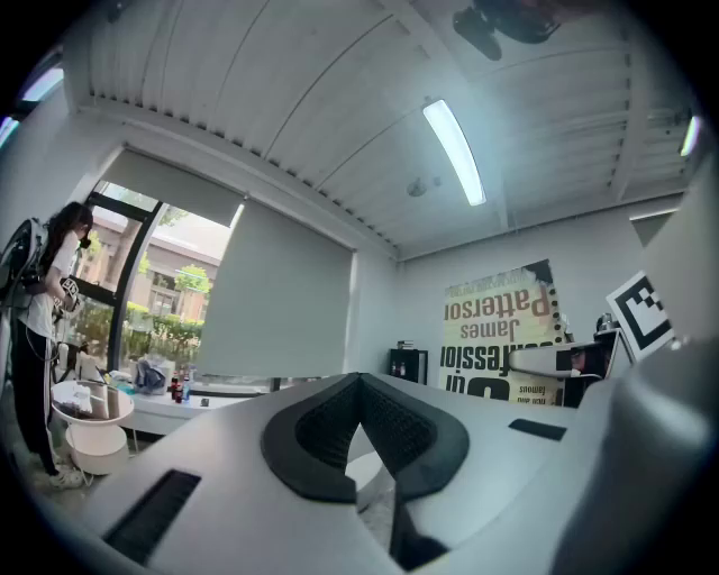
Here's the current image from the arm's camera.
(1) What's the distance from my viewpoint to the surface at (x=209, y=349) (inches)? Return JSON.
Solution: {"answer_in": 47.9}
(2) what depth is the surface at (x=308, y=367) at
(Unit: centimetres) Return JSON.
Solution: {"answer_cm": 190.8}
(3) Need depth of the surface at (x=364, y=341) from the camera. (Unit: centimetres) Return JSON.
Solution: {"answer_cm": 238.6}
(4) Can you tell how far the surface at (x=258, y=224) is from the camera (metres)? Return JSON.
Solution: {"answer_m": 1.739}
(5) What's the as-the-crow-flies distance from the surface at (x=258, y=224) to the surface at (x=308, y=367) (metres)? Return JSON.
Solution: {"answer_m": 1.811}
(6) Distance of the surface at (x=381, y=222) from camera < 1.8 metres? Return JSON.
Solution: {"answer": false}
